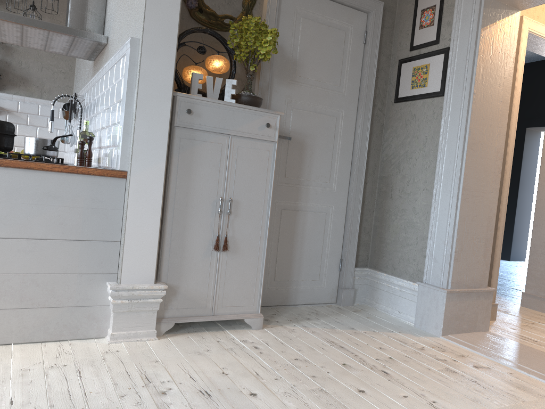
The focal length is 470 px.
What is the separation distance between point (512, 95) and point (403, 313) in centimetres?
182

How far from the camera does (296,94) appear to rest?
10.7 ft

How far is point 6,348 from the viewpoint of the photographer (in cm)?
215

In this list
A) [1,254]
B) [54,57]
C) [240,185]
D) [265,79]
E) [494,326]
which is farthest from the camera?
[54,57]

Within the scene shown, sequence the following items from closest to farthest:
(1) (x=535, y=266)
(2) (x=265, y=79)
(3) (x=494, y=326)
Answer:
(2) (x=265, y=79), (3) (x=494, y=326), (1) (x=535, y=266)

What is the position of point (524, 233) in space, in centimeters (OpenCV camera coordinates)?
(392, 49, 798)

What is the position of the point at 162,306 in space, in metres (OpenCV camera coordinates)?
(-0.70, 0.54, 2.52)

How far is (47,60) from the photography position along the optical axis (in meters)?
5.11

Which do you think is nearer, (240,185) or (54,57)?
(240,185)

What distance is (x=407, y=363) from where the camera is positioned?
247 centimetres

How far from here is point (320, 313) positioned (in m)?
3.29

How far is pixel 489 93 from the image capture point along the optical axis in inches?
121

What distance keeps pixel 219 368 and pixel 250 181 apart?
105cm

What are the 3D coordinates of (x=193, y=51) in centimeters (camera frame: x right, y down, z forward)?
(-61, -94, 290)

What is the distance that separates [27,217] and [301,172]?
1.76 m

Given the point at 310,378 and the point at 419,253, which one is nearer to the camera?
the point at 310,378

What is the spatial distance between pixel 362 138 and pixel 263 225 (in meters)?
1.20

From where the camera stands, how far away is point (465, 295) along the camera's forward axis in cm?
310

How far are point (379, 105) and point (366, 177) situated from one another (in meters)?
0.56

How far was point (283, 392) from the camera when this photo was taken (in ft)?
6.51

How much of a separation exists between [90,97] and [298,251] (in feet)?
6.41

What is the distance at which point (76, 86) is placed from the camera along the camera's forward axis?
5003mm

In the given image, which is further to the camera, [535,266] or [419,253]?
[535,266]
